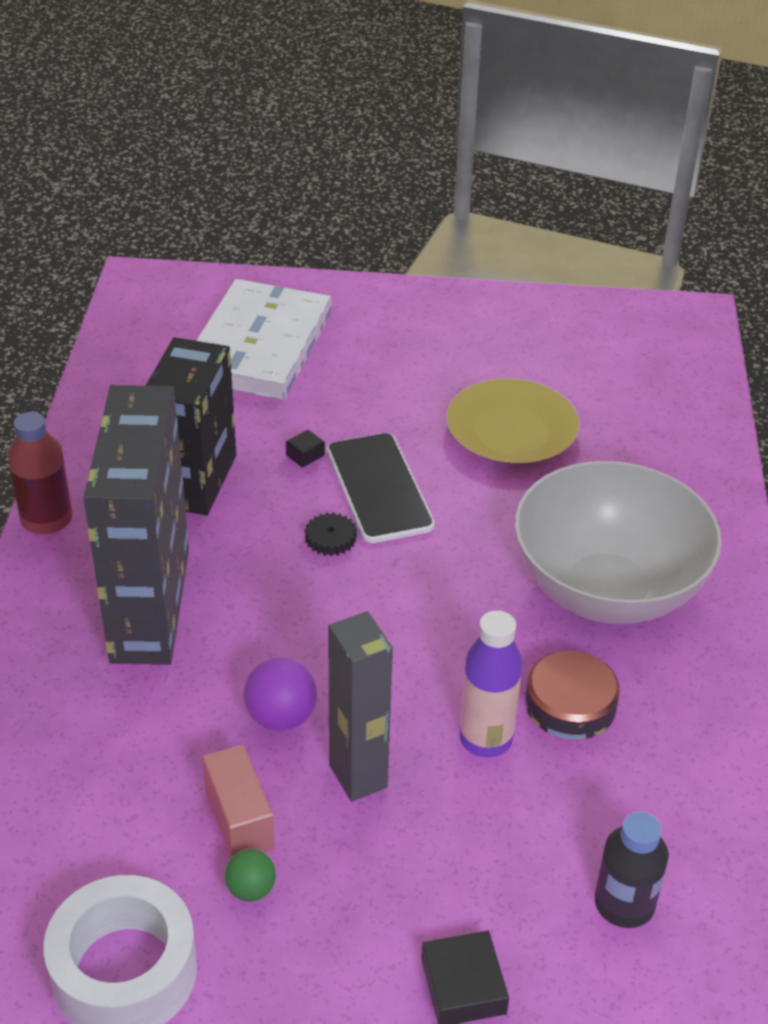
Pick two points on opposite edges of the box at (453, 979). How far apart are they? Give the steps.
Actual span ≈ 5.7 cm
Edges: (428, 985), (500, 971)
Apparent span = √((500 − 428)² + (985 − 971)²) = 73 px
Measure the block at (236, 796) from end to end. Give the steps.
Actual span ≈ 8.7 cm
Edges: (219, 751), (256, 848)
Apparent span = √((256 − 219)² + (848 − 751)²) = 104 px
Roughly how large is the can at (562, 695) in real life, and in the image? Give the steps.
Actual span ≈ 8.5 cm
Edges: (525, 695), (619, 695)
Apparent span = 619 − 525 = 94 px
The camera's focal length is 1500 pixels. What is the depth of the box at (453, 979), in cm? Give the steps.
Depth = focal length × actual span ÷ apparent span = 1500 × 5.7 ÷ 73 = 117.1 cm
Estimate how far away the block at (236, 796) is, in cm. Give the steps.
Depth = focal length × actual span ÷ apparent span = 1500 × 8.7 ÷ 104 = 125.5 cm
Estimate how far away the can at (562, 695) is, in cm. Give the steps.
Depth = focal length × actual span ÷ apparent span = 1500 × 8.5 ÷ 94 = 135.6 cm
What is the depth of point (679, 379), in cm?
177.1
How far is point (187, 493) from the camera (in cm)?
156.5
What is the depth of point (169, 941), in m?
1.160
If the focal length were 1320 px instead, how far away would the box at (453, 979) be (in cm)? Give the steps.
Depth = focal length × actual span ÷ apparent span = 1320 × 5.7 ÷ 73 = 103.1 cm
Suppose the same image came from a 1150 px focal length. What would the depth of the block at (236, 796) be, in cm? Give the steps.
Depth = focal length × actual span ÷ apparent span = 1150 × 8.7 ÷ 104 = 96.2 cm
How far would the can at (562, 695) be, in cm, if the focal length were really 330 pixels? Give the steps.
Depth = focal length × actual span ÷ apparent span = 330 × 8.5 ÷ 94 = 29.8 cm
